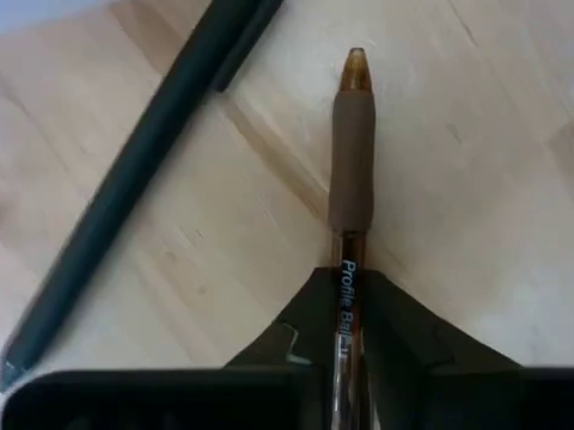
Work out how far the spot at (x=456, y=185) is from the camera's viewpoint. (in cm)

9.9 cm

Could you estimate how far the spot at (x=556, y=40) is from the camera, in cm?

9.2 cm

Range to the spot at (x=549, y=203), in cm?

9.9 cm

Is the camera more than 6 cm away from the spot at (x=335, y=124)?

yes

